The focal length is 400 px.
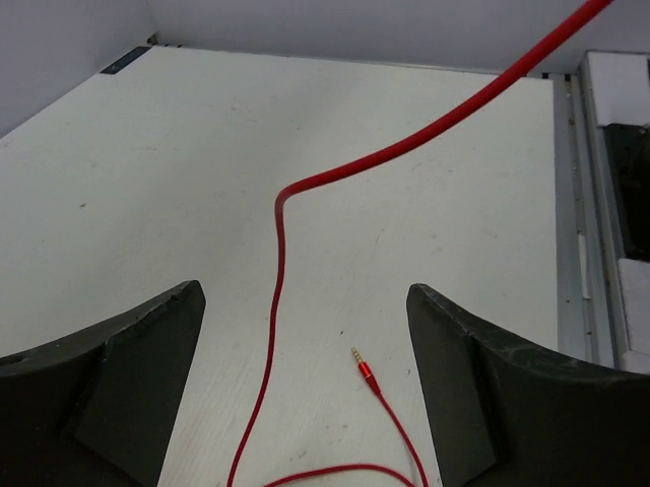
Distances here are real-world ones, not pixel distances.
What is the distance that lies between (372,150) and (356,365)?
0.871ft

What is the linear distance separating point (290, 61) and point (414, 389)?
0.54 meters

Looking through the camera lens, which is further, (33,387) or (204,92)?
(204,92)

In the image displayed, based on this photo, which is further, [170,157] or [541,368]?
[170,157]

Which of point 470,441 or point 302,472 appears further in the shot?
point 302,472

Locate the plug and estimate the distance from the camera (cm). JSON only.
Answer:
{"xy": [358, 357], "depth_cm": 29.9}

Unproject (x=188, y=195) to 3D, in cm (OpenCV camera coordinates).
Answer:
(-14.2, -5.7, 43.9)

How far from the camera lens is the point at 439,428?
0.359 feet

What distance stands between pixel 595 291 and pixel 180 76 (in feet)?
2.04

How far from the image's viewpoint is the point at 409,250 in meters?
0.37

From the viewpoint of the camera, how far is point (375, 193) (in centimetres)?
41.9

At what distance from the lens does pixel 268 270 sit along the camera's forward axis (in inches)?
14.27

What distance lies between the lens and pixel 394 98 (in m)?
0.54

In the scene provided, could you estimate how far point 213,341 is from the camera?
32.0 centimetres

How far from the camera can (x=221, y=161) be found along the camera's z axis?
0.47 m

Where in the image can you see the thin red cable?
(275, 305)

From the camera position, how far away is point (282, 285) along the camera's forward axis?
1.150ft

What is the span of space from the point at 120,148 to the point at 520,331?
49.5 cm

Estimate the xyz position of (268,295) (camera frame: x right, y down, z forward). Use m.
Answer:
(-0.042, 0.042, 0.345)
